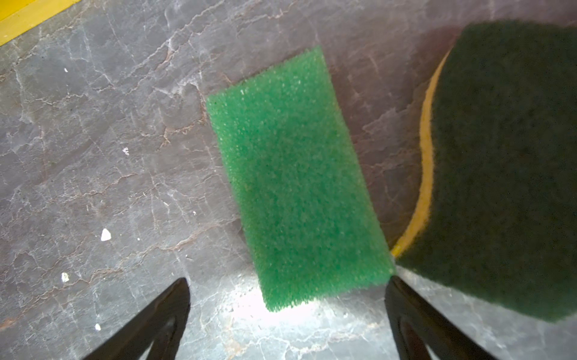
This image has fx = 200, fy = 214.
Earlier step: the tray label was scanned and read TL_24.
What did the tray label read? It read TL_24.
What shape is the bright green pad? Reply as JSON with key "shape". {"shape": "rectangle"}
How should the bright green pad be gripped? Close the jaws gently on its opposite long edges, since it looks soft and may squash.
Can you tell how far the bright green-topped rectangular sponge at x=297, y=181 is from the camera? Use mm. I'd say 103 mm.
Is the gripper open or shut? The gripper is open, with a gap between its two fingers.
